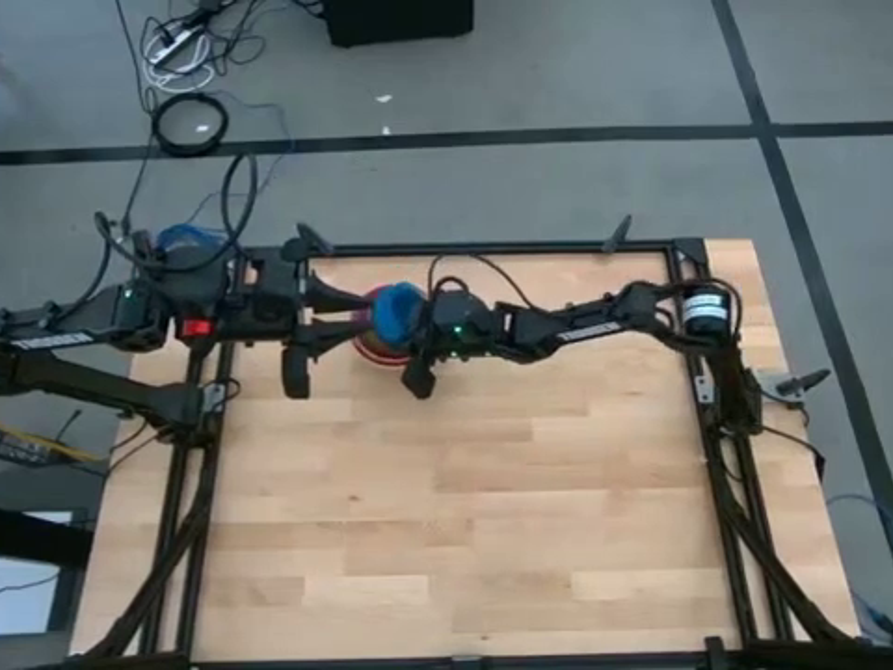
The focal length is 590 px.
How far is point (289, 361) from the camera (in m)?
0.612
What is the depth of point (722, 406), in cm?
90.9
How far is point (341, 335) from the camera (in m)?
0.673
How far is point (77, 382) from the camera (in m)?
0.796
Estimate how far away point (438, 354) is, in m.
0.945
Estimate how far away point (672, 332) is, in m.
0.726
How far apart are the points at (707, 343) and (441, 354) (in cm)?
39.6
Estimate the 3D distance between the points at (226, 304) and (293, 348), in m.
0.092
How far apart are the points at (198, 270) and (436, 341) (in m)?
0.420
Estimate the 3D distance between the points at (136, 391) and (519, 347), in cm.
56.3
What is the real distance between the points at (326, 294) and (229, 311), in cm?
10.7
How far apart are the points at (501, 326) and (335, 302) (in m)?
0.271
